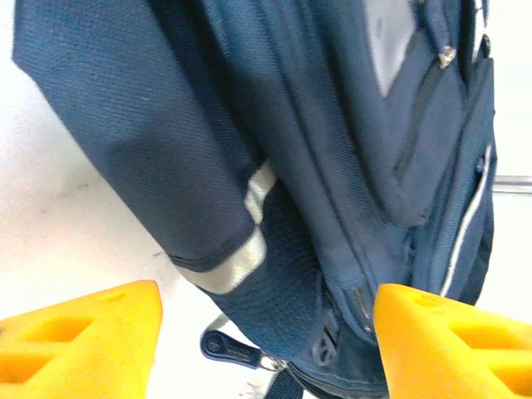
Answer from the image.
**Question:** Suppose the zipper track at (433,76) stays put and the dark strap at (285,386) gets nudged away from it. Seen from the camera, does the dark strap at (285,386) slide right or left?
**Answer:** left

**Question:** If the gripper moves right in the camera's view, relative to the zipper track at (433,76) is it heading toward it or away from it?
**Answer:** toward it

